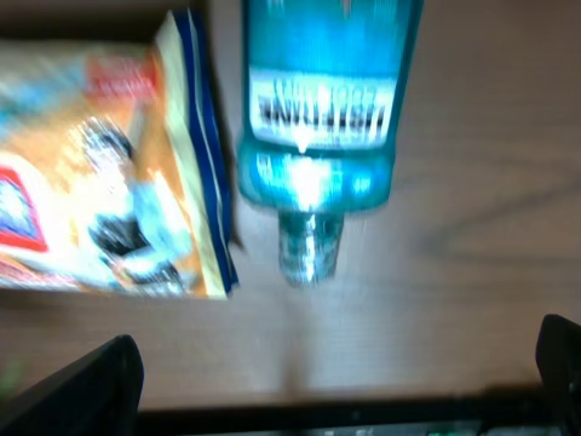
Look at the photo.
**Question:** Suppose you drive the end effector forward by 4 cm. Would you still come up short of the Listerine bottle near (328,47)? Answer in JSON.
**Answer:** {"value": true}

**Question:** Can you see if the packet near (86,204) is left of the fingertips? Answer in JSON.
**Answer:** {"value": true}

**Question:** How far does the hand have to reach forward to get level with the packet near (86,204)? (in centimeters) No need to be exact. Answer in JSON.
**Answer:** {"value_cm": 7}

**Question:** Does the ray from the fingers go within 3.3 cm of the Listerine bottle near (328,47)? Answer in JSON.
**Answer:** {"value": false}

